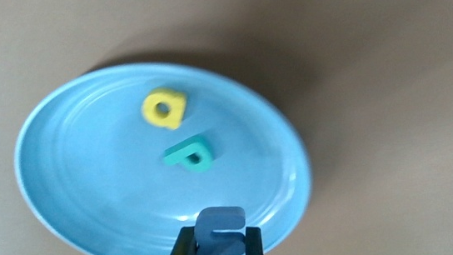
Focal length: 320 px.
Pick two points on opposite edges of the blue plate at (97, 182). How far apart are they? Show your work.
Physical size ≈ 18.5 cm
Edge pixels: (18, 181), (302, 143)
Apparent size = √((302 − 18)² + (181 − 143)²) = 287 px
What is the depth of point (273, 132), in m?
0.206
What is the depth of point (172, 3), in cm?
17.7
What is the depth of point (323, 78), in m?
0.205
